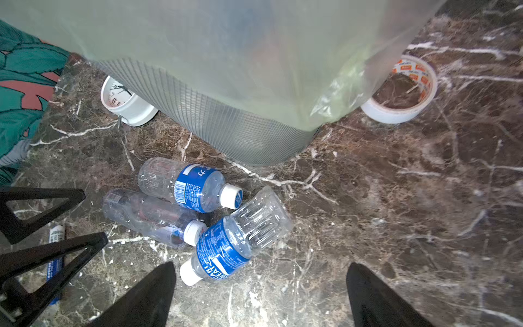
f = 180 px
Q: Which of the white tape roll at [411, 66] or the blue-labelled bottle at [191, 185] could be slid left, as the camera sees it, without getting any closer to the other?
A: the blue-labelled bottle
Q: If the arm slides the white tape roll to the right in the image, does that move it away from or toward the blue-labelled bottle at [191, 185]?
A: away from
